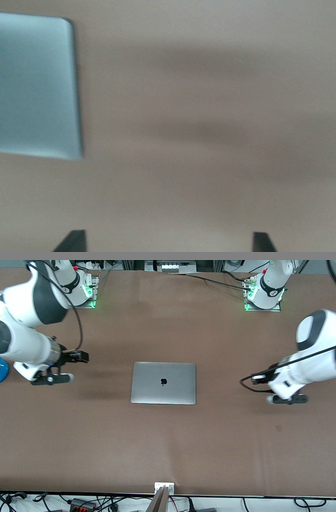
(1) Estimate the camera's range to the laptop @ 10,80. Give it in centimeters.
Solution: 43.7 centimetres
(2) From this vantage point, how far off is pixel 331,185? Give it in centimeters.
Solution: 43.9 centimetres
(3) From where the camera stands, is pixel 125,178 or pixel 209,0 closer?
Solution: pixel 209,0
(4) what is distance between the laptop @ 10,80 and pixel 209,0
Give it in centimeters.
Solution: 30.1 centimetres
